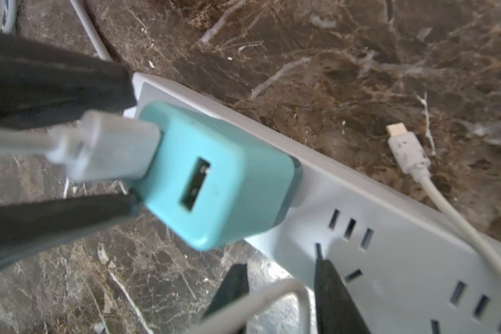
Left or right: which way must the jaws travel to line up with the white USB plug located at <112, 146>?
left
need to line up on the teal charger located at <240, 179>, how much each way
left 0.4 inches / up 1.9 inches
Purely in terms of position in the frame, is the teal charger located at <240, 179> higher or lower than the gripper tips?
higher
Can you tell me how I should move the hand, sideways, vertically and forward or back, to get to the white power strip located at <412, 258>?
right 1.7 inches / up 0.5 inches / back 0.1 inches
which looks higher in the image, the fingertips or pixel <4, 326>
the fingertips
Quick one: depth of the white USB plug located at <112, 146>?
2.4 inches
